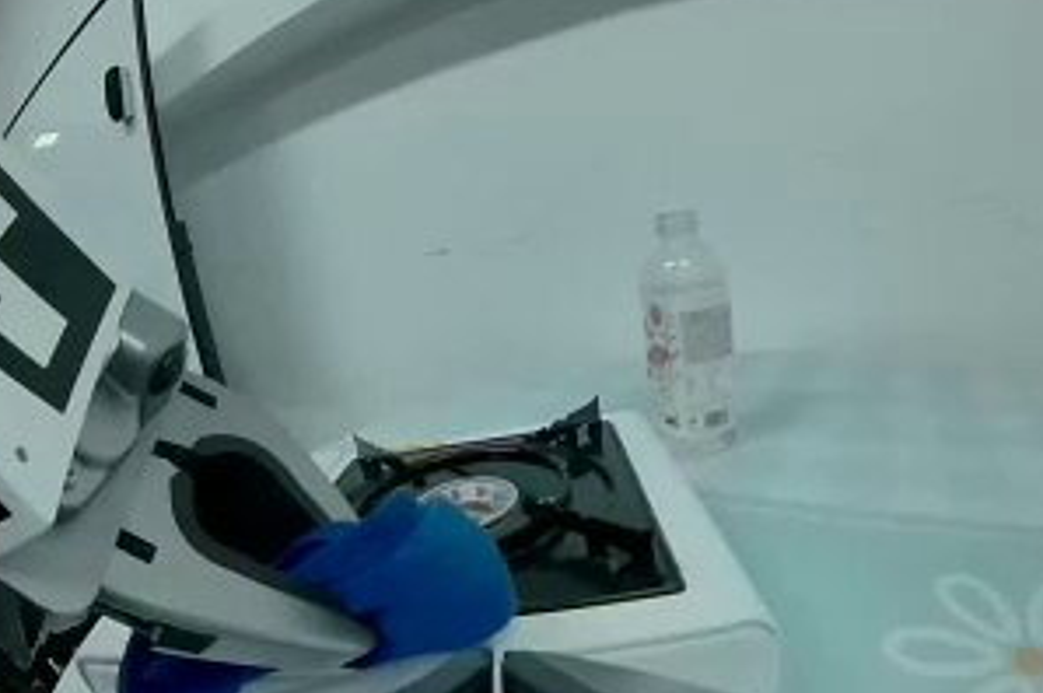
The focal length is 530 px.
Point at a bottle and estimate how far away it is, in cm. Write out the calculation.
Pixel: (684, 278)
Endpoints: (686, 211), (686, 453)
Apparent size = 453 - 211 = 242 px
Physical size ~ 22.9 cm
Depth = focal length * physical size / apparent size = 530 * 22.9 / 242 = 50.2 cm
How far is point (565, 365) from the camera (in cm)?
96.3
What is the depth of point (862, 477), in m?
0.402
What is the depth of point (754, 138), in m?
0.719
